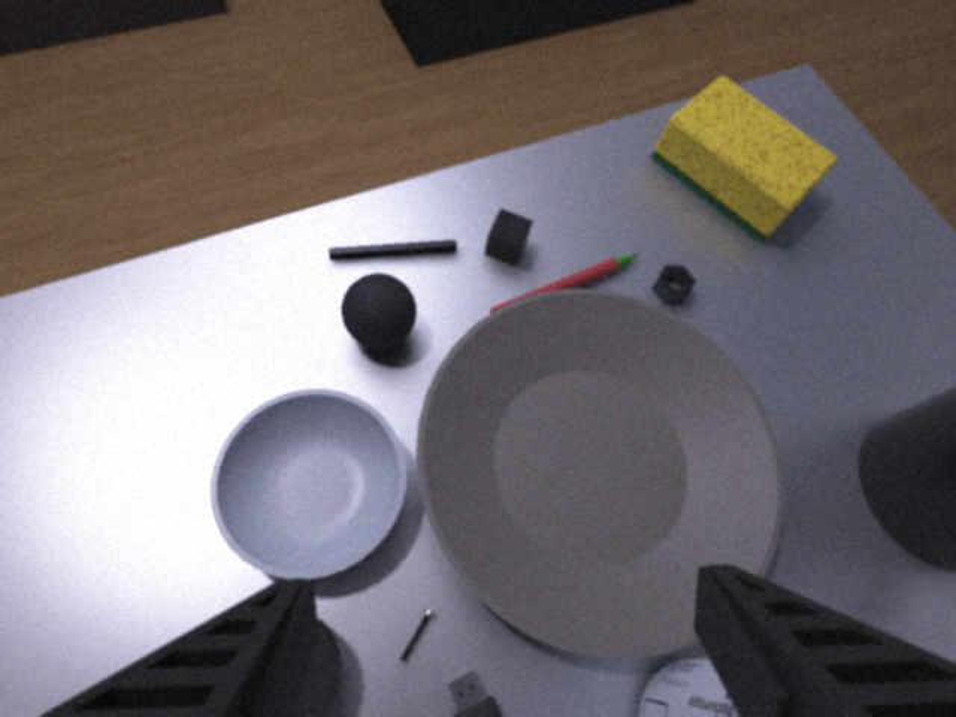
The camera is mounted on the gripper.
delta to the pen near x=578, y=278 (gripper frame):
5.4 centimeters right, 2.5 centimeters up, 23.7 centimeters forward.
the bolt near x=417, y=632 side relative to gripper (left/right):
Left.
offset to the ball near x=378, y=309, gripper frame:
4.7 centimeters left, 1.8 centimeters up, 18.3 centimeters forward.
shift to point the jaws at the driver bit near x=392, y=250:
4.7 centimeters left, 4.0 centimeters up.
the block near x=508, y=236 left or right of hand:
Right.
